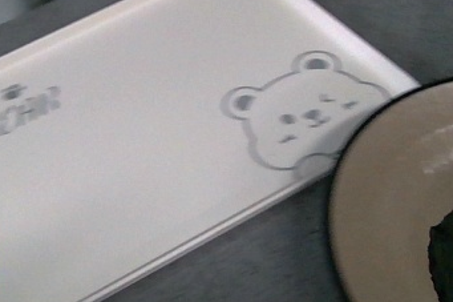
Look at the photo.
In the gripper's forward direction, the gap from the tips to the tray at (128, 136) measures 0.29 metres.
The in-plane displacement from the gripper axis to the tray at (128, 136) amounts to 0.03 metres left and 0.15 metres down.
